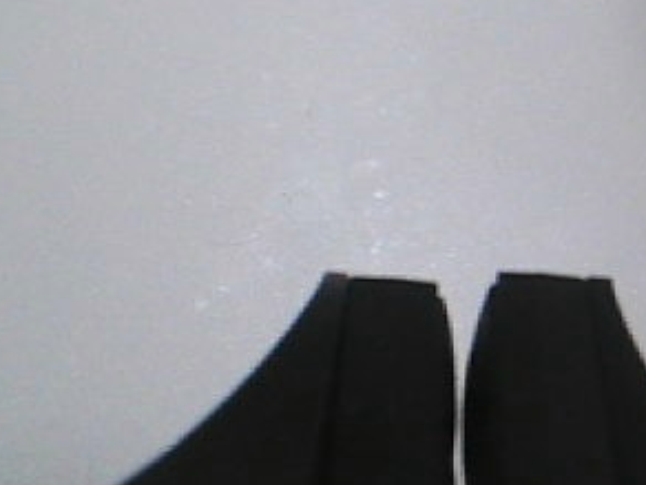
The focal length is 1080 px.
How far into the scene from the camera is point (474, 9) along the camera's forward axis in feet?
1.598

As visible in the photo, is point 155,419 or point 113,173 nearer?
point 155,419

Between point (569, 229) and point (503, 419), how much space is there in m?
0.328

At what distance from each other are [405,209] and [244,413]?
1.100ft

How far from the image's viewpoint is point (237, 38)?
48.9 centimetres

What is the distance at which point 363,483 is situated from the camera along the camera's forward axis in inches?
3.36

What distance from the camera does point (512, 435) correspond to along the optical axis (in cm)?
8.9

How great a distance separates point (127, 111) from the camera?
1.535 ft

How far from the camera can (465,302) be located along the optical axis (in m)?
0.396

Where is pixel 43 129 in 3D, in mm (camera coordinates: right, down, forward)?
(-115, -48, 466)

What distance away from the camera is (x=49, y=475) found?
37.5 cm

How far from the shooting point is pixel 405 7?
49.1cm

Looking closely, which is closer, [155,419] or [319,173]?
[155,419]

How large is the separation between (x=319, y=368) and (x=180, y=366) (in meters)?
0.300

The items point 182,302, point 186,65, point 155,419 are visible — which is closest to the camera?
point 155,419

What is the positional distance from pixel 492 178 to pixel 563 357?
13.13 inches

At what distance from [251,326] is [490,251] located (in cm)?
9.1

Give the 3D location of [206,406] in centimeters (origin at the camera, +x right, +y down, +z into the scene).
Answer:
(-3.8, 5.4, 38.2)

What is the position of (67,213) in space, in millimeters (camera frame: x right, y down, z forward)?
(-98, -12, 439)

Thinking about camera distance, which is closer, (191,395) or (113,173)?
(191,395)

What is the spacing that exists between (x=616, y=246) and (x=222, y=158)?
0.529ft

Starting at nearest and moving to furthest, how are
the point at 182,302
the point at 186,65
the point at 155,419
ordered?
the point at 155,419 → the point at 182,302 → the point at 186,65

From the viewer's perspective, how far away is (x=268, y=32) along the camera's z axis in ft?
1.608
